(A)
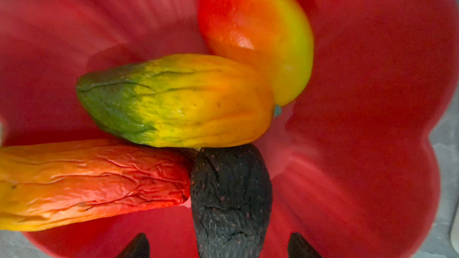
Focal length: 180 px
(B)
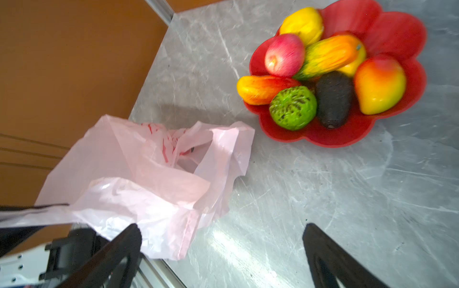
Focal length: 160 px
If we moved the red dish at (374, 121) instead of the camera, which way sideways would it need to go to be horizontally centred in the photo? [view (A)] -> left
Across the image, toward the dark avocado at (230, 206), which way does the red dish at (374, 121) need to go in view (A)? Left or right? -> left
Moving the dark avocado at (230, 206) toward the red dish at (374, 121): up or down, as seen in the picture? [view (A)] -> up
